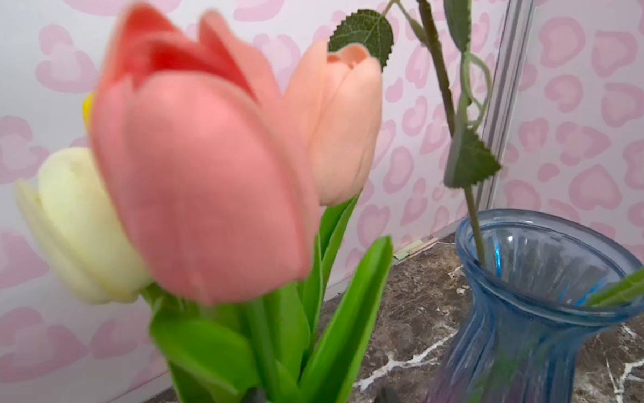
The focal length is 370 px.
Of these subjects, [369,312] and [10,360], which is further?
[10,360]

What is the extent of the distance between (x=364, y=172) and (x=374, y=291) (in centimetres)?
4.3

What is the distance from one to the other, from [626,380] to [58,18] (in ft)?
2.08

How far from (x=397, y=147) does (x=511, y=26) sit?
288 millimetres

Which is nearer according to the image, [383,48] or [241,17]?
[383,48]

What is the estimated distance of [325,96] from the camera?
0.10m

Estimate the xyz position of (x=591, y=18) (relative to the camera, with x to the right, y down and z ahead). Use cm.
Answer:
(40.8, -26.0, 55.6)

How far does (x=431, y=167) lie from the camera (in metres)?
0.64

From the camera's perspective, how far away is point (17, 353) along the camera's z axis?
329 mm

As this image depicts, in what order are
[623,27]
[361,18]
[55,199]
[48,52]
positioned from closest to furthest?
[55,199]
[361,18]
[48,52]
[623,27]

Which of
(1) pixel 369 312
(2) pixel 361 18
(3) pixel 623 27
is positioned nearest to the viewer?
(1) pixel 369 312

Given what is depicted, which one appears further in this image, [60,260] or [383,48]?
[383,48]

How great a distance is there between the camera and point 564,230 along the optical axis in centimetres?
24.3

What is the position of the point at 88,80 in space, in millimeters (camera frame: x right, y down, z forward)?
(-191, -93, 299)

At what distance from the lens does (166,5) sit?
1.042 ft

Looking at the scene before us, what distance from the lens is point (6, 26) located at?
0.26 meters

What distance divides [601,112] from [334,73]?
0.66 metres

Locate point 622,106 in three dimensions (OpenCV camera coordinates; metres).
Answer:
(0.453, -0.135, 0.556)

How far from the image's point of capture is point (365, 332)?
12.8cm

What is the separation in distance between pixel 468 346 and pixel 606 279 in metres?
0.09

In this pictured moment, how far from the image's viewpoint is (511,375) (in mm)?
225

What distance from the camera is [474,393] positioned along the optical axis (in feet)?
0.80

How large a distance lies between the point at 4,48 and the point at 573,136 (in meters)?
0.74
